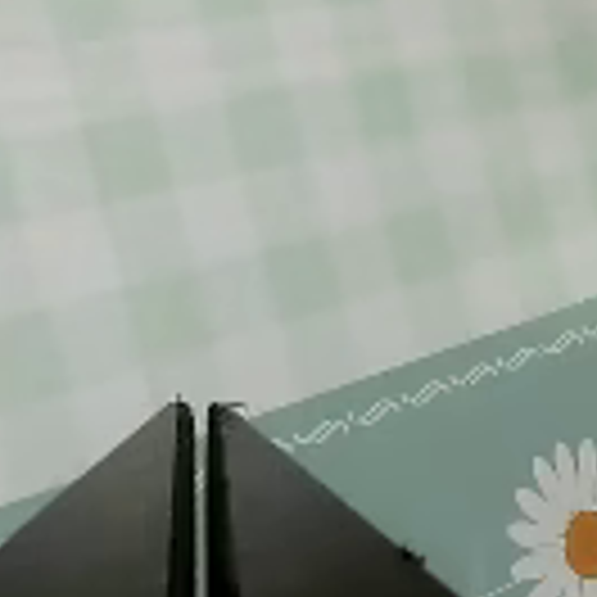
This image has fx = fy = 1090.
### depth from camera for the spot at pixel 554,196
0.651 metres.

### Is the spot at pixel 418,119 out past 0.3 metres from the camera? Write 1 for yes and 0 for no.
1

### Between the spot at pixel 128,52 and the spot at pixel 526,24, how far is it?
0.261 metres.

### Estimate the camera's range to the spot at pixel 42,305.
0.480 metres.

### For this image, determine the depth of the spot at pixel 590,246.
0.663 metres.

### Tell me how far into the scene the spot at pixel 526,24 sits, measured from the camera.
0.654 metres.

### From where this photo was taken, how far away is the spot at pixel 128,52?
0.515 metres.

